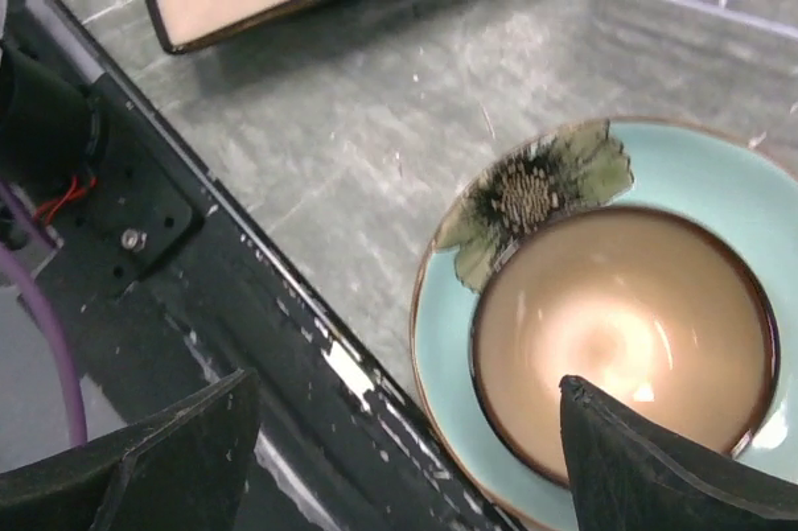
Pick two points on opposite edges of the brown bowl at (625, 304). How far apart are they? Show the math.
True span ≈ 11.2 cm
Edge pixels: (472, 368), (770, 311)
Apparent span = √((770 - 472)² + (368 - 311)²) = 303 px
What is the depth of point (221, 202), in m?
0.32
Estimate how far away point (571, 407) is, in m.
0.13
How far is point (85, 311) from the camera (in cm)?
32.4
